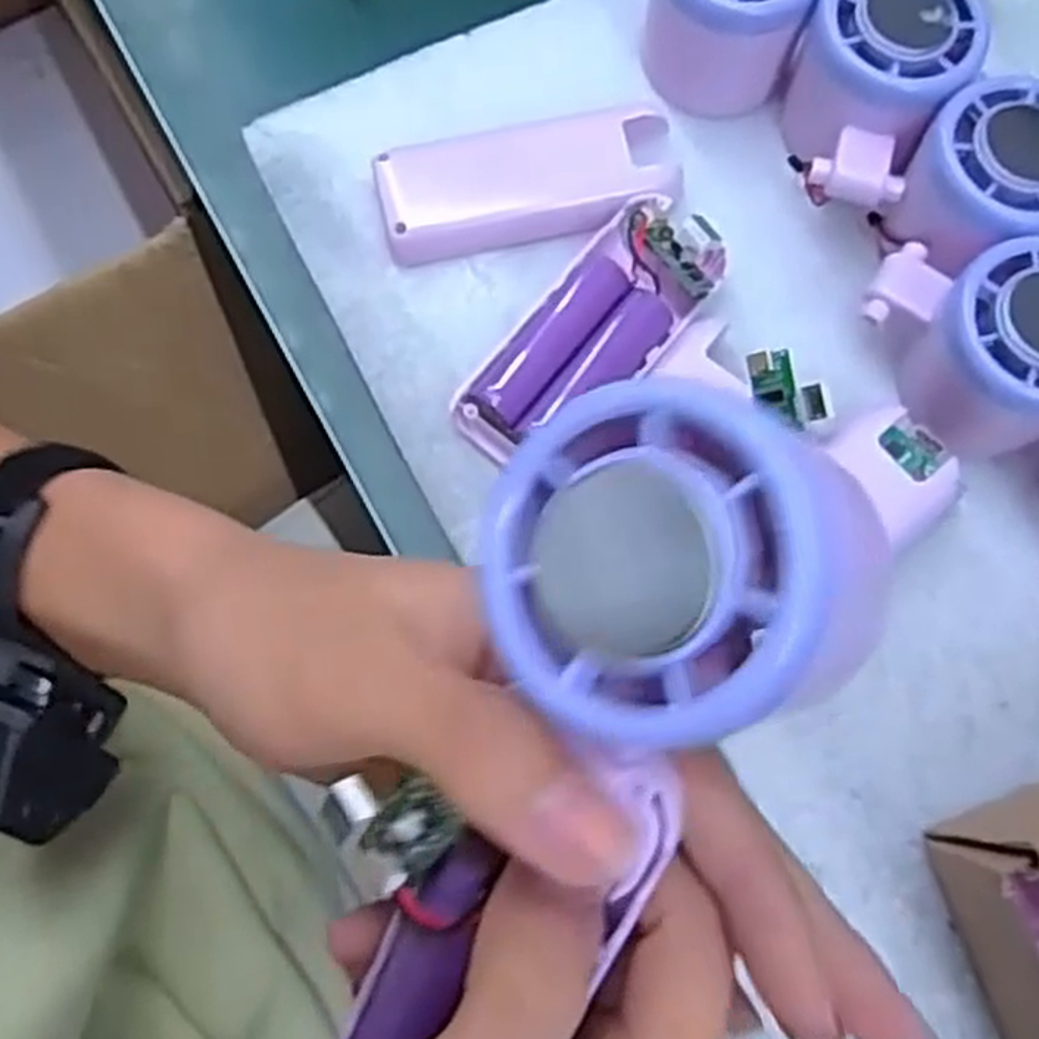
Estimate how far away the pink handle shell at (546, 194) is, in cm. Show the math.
Opposite edges: (381, 212), (674, 155)
True span ≈ 10.5 cm
Span in the image = √((674 - 381)² + (212 - 155)²) = 298 px
Focal length ≈ 1080 px
Distance from the camera = focal length × true span / span in the image = 1080 × 10.5 / 298 = 38.1 cm
